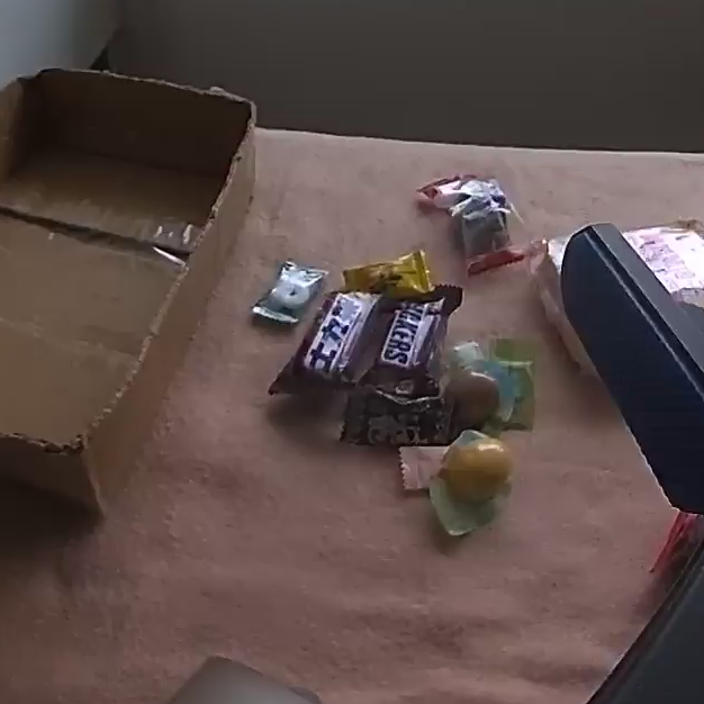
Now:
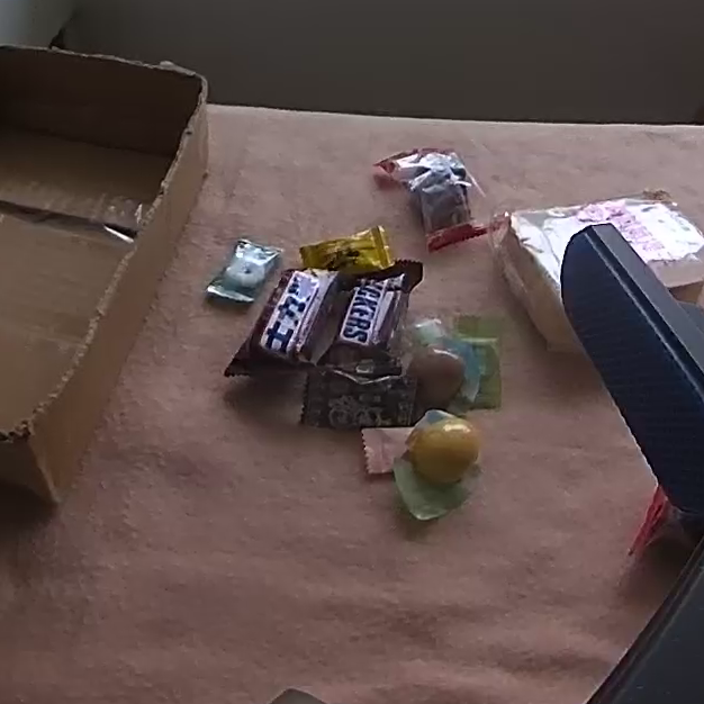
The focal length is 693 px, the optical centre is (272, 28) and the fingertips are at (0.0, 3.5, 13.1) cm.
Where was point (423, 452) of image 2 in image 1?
[457, 470]
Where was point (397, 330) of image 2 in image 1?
[436, 352]
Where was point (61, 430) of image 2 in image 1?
[112, 444]
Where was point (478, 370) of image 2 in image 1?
[513, 392]
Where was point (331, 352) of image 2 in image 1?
[372, 373]
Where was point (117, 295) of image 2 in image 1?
[168, 315]
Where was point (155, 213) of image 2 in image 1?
[206, 235]
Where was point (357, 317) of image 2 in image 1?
[397, 340]
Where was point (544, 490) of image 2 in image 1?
[571, 508]
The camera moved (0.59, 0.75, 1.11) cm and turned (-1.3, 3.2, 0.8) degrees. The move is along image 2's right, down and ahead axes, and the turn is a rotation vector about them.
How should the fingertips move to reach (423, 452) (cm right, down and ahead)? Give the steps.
Same point in image 1: (457, 470)
Lens distortion: too large to triangulate
Depth ≈ 23.6 cm
Right of the camera ≈ 6.1 cm
Down from the camera ≈ 17.0 cm
From the fingertips = (right, down, depth) − fingertips = (6.1, 17.0, 23.6) − (0.0, 3.5, 13.1) = (6.1, 13.5, 10.5) cm
Is that point where the fingertips would close? no
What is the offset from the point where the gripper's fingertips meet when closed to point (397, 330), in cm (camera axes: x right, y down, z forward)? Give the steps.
Same point in image 1: (436, 352)
Lens distortion: too large to triangulate
Depth ≈ 30.2 cm
Right of the camera ≈ 5.9 cm
Down from the camera ≈ 14.3 cm
From the fingertips = (right, down, depth) − fingertips = (5.9, 14.3, 30.2) − (0.0, 3.5, 13.1) = (5.9, 10.8, 17.1) cm
Is that point where the fingertips would close? no
